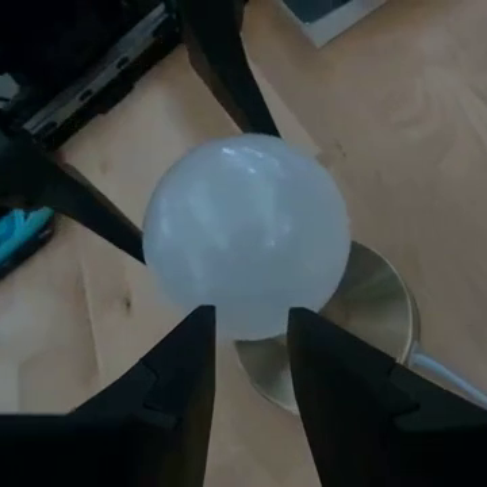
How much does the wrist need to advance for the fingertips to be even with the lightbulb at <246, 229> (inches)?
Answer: 0.5 in
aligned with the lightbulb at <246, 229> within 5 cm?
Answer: Yep
